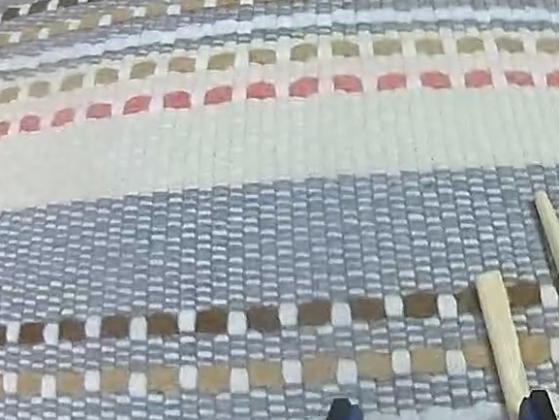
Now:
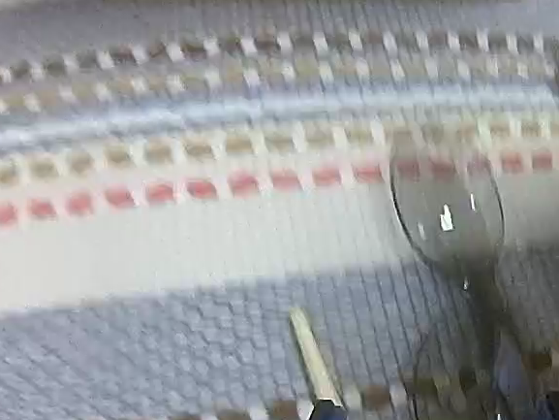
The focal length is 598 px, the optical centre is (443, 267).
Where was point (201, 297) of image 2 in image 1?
[438, 177]
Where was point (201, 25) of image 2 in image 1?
out of view
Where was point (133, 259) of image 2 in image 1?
[363, 139]
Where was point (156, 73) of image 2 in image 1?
out of view
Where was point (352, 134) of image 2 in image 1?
out of view
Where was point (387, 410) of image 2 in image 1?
out of view
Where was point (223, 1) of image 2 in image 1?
out of view
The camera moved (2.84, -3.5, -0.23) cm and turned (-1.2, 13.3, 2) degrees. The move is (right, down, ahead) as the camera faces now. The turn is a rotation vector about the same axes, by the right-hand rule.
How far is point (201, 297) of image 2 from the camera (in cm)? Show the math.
In image 1: (438, 177)
Lens distortion: too large to triangulate
Depth by eye ~ 15.7 cm
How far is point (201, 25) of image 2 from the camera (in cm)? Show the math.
In image 1: out of view, so can't triangulate
Depth by eye ~ 19.0 cm
